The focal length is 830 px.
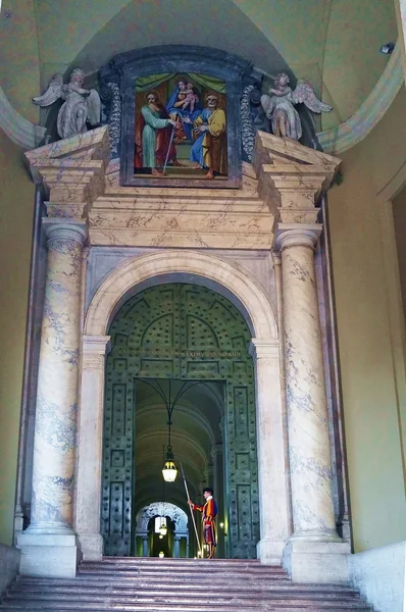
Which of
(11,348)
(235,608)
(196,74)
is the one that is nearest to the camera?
(235,608)

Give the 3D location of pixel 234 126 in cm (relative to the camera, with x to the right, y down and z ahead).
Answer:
(45, -259, 1209)

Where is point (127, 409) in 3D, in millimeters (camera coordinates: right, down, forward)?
(-1016, 1385, 11156)

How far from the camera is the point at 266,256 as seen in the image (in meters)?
11.5

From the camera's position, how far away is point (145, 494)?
27.9 metres

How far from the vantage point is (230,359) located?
11570 mm

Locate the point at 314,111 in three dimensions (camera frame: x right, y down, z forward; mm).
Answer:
(1573, -2737, 11750)

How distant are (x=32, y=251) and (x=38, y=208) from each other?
65 centimetres

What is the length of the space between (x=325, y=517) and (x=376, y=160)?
4.64 meters

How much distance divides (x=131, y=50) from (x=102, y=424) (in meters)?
5.44

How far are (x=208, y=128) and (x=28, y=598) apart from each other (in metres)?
6.92

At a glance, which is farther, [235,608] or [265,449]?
[265,449]

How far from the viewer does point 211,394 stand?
15.7 m

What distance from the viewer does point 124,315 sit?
38.1ft

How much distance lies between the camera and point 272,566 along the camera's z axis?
9.82 meters

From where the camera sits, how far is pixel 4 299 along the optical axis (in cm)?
1019

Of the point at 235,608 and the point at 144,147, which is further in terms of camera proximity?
the point at 144,147

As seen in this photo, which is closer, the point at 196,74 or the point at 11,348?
the point at 11,348

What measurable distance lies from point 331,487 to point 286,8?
6.56 meters

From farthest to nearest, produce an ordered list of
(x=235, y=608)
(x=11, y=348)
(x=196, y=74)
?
(x=196, y=74), (x=11, y=348), (x=235, y=608)

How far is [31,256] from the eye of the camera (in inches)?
424

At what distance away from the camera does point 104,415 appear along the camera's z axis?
11.0m

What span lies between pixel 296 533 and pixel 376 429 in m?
1.64
